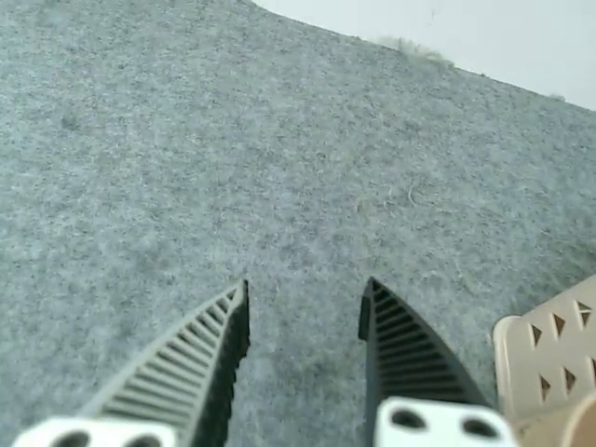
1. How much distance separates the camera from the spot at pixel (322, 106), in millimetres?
279 millimetres
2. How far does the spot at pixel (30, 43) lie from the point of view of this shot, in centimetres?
26.7 centimetres
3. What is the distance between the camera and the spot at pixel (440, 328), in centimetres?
21.6 centimetres
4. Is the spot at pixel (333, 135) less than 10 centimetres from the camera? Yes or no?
no
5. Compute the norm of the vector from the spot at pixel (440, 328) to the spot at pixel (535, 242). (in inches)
3.4 inches
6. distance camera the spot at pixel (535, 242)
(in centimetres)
25.0 centimetres
